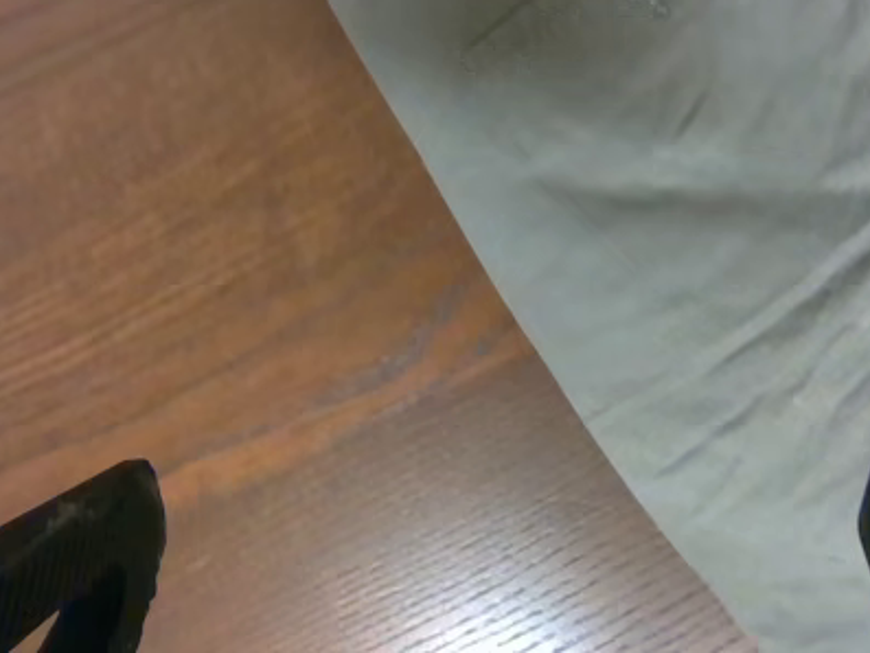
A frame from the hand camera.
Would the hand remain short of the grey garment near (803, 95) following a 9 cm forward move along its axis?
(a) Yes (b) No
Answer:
a
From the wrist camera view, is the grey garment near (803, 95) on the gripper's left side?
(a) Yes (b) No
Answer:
b
